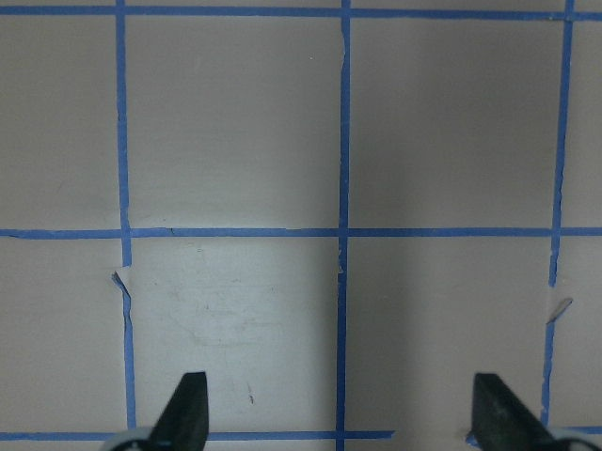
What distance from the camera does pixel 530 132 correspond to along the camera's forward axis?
0.483m

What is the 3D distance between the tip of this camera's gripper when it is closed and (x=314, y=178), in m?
0.341

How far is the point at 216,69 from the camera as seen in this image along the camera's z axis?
0.469m

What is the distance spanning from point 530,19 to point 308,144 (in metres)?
0.277

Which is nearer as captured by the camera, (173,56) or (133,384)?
(173,56)

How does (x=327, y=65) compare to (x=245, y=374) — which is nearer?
(x=327, y=65)

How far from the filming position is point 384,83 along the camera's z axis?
0.475 m

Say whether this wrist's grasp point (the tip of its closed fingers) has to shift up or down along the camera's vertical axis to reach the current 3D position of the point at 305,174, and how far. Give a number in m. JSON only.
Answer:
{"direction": "up", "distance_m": 0.116}

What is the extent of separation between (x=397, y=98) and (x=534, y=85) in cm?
15.2

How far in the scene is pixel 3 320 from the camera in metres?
0.490

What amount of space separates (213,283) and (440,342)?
10.60 inches

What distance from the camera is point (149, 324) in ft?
1.620

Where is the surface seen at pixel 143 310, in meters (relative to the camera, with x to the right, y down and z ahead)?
(-0.181, 0.094, 0.492)

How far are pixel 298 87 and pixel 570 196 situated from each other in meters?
0.328

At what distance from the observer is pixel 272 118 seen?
18.72 inches

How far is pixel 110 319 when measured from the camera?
492 mm

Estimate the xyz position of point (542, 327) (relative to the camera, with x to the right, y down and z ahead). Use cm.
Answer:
(27.6, 11.6, 50.3)

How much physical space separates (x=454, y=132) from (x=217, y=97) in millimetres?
262

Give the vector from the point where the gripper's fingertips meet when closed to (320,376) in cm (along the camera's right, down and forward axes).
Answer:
(0.7, 11.5, 34.3)

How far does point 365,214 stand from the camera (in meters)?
0.487

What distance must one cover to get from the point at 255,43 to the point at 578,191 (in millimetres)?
395

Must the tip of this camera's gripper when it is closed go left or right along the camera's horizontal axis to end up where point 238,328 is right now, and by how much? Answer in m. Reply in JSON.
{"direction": "left", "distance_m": 0.086}

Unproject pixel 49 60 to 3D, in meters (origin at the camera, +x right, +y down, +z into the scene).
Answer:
(-0.272, -0.179, 0.466)

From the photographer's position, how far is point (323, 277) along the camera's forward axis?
0.493 meters
